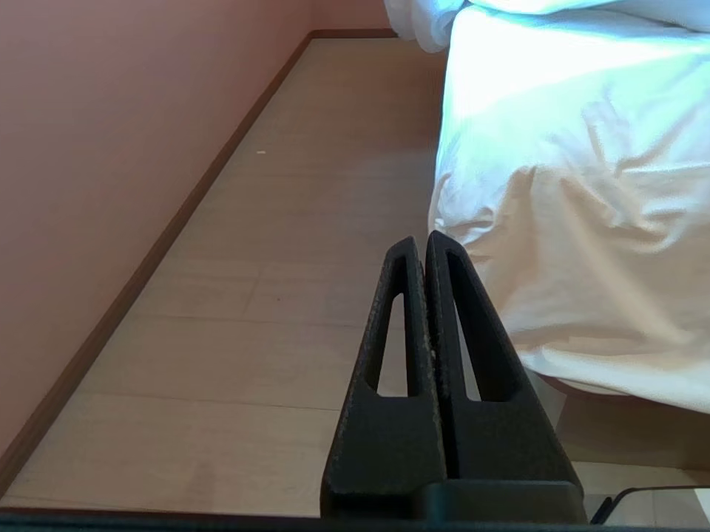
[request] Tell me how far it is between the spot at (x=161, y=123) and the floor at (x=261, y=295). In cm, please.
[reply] 50.4cm
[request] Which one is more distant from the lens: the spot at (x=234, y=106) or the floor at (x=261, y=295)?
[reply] the spot at (x=234, y=106)
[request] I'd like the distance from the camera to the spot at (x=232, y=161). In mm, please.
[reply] 1554mm
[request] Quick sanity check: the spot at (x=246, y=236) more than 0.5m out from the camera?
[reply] yes
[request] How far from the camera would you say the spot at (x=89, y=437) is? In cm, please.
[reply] 85.4cm
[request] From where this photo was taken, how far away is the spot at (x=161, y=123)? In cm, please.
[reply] 120.9cm
